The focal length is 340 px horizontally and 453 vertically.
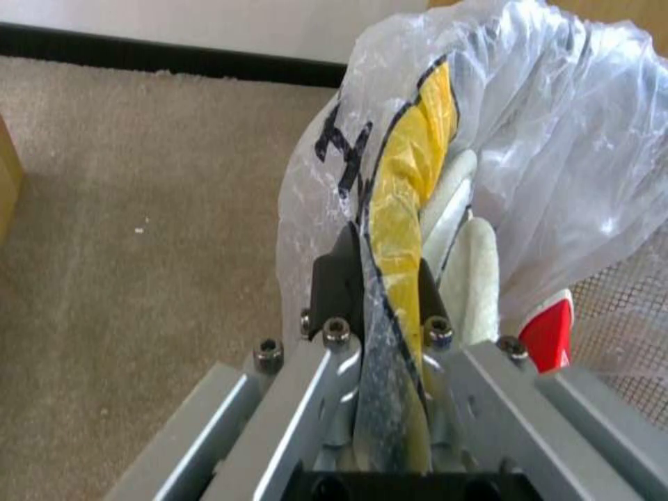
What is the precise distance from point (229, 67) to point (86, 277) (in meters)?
0.50

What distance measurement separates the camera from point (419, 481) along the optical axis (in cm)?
6.5

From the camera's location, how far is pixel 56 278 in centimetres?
46.5

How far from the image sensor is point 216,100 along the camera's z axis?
0.77 metres

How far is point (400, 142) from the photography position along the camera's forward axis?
0.390 ft

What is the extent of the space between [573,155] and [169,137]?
0.68m

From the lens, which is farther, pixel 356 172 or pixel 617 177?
pixel 617 177

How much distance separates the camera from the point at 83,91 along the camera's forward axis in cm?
67.6

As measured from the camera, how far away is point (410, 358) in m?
0.10

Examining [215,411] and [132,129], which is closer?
[215,411]

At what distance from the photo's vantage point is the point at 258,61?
824mm

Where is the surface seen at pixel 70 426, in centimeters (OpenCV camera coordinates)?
(-29.8, 14.8, 38.2)

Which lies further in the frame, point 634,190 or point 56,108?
point 56,108

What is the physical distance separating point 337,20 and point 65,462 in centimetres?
82.7

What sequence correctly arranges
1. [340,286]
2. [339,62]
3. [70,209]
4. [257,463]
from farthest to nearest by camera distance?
1. [339,62]
2. [70,209]
3. [340,286]
4. [257,463]

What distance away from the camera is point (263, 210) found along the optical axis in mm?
627

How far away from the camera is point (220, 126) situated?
2.377ft

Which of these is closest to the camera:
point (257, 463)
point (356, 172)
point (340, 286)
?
point (257, 463)

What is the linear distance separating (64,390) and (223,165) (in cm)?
38.2

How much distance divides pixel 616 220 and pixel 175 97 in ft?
2.58

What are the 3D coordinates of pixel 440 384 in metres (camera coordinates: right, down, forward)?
(0.030, 0.028, 0.095)

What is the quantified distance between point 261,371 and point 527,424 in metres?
0.07

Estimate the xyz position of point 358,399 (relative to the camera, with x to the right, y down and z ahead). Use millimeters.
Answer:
(8, 32, 99)
